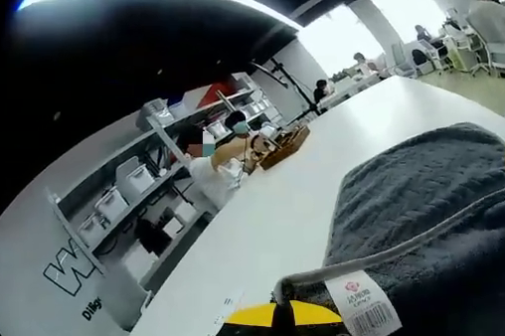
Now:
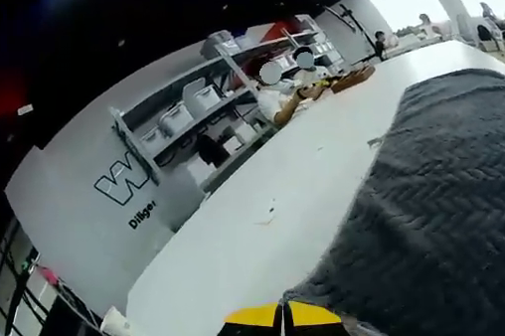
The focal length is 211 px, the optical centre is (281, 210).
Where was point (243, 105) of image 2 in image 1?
[181, 180]
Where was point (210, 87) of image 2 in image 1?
[143, 167]
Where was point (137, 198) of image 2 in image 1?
[86, 288]
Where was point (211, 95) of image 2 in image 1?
[144, 177]
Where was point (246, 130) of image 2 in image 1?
[185, 210]
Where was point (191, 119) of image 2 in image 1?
[126, 206]
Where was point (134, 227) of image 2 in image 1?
[88, 318]
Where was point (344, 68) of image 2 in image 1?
[282, 125]
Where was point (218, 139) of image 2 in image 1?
[158, 222]
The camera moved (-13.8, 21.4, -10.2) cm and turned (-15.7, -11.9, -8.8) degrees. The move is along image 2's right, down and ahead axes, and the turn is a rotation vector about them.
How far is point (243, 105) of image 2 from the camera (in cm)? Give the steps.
Match in image 1: (181, 180)
Lens distortion: too large to triangulate
Depth ≈ 279.7 cm
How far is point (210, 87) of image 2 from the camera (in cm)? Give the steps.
Match in image 1: (143, 167)
Lens distortion: too large to triangulate
Depth ≈ 190.0 cm
